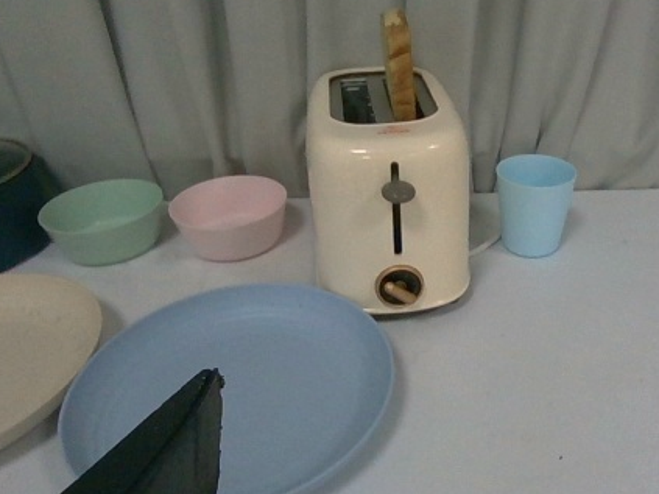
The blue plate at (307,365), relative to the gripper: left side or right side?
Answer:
left
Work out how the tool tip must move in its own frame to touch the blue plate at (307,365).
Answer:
left: 8.0 cm, down: 25.6 cm and forward: 28.6 cm
